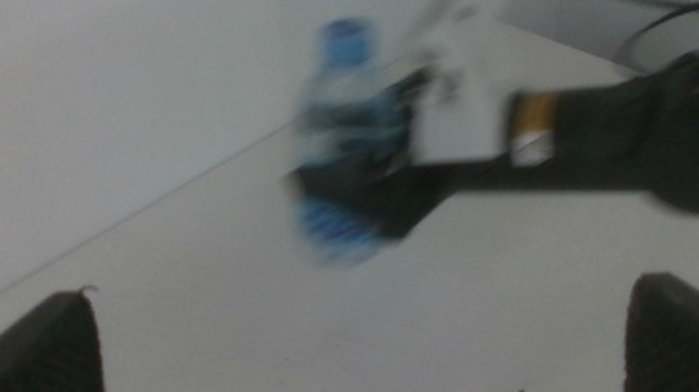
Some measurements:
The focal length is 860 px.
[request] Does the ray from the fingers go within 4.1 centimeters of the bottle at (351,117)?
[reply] no
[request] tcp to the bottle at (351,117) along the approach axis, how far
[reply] 35.3 centimeters
